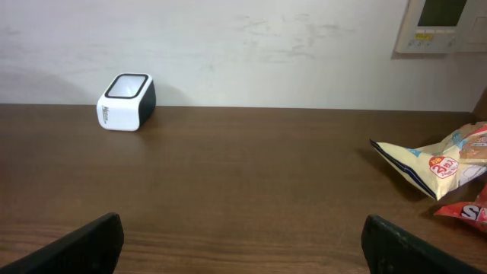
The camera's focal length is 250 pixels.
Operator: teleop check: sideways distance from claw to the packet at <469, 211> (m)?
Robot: Right 0.271 m
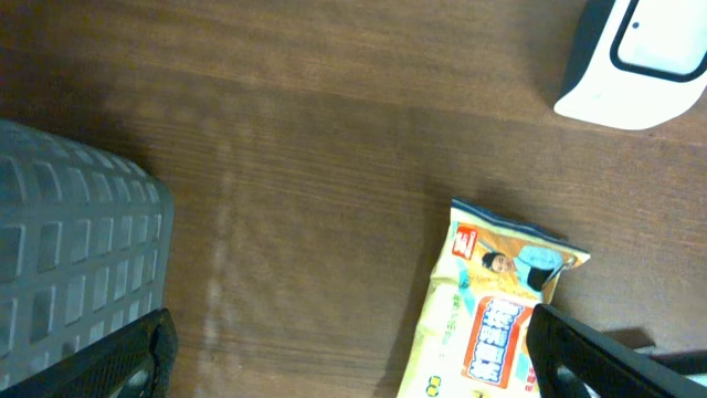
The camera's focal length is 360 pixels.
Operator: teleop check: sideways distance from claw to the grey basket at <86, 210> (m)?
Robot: Left 0.157 m
